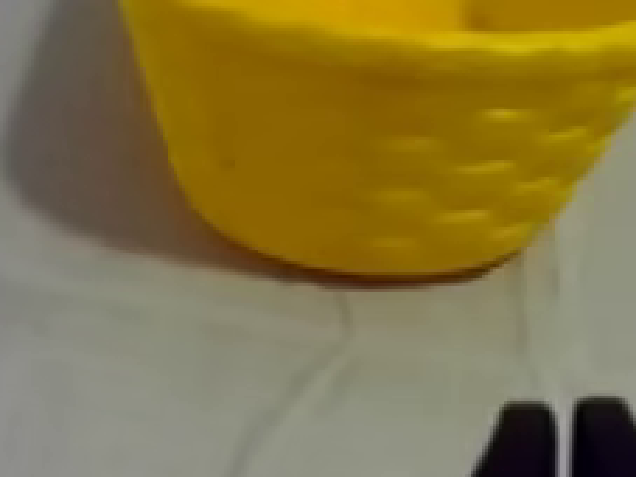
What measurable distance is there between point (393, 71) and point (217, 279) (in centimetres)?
11.6

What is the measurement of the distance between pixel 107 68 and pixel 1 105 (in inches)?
2.02

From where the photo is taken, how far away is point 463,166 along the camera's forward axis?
1.139ft

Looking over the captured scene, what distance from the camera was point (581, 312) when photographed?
39.8cm

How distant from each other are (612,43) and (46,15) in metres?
0.286

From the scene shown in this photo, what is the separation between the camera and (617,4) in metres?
0.387

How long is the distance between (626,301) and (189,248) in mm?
167

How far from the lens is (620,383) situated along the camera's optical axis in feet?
1.221

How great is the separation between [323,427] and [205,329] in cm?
5.6

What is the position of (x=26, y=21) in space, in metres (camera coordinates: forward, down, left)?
(0.489, -0.100, 0.139)

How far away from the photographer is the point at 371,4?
509 millimetres

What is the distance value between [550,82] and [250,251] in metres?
0.134

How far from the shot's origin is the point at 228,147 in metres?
0.352

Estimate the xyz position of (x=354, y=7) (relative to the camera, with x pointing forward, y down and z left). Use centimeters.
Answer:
(50.5, -10.9, -1.6)

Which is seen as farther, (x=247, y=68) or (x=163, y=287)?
(x=163, y=287)

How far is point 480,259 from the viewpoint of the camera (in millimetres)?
394

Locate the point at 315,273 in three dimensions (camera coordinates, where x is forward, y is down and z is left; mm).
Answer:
(398, 13, 1)

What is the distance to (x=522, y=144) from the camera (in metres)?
0.343

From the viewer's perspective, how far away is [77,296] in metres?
0.375
